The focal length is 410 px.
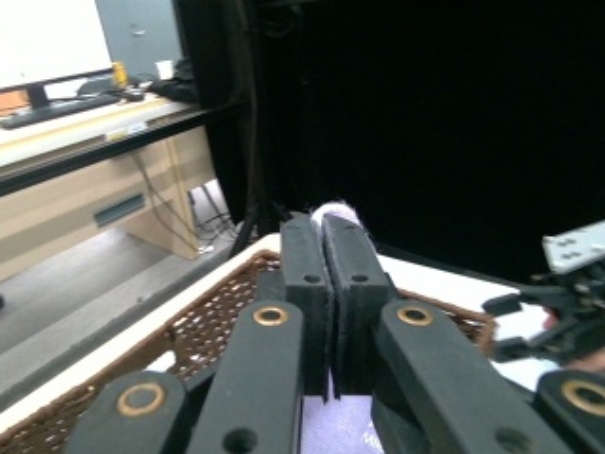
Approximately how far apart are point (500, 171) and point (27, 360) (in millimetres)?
1685

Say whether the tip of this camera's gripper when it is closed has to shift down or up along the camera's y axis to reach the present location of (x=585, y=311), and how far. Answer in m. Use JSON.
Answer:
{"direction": "down", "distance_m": 0.070}

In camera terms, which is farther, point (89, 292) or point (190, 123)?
point (89, 292)

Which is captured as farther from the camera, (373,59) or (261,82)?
(261,82)

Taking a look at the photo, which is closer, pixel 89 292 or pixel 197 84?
pixel 197 84

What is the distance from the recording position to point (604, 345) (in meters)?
0.386

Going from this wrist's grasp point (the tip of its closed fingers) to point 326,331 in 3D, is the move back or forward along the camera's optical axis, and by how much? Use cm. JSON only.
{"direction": "back", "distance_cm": 2.9}

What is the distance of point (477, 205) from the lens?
1.311 metres

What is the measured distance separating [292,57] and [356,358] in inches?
61.07

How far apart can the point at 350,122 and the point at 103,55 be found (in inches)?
45.18

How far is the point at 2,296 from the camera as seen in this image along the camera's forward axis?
1.745 m

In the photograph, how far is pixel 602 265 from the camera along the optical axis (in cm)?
38.2

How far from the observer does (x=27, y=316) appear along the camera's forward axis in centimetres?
161.6

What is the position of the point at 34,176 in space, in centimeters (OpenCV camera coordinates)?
(-69.1, -13.0, 100.9)

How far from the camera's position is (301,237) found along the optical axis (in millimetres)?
108

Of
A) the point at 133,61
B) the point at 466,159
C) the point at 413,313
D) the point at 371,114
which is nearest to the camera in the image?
the point at 413,313

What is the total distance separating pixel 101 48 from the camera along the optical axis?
1726 mm

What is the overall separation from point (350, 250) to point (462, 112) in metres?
1.257

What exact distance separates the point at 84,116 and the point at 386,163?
43.51 inches

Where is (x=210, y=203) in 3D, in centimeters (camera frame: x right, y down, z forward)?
(-45.3, -11.6, 199.2)

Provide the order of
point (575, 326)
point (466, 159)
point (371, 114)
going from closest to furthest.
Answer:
point (575, 326)
point (466, 159)
point (371, 114)

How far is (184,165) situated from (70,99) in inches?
21.73

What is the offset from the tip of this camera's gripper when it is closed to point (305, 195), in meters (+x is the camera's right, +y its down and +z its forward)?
(0.006, -0.140, 1.634)

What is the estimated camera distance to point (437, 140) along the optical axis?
130.2cm

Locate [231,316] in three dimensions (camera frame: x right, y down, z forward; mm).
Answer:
(-80, 101, 456)

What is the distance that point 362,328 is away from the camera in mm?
83

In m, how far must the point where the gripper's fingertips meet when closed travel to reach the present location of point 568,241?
0.387
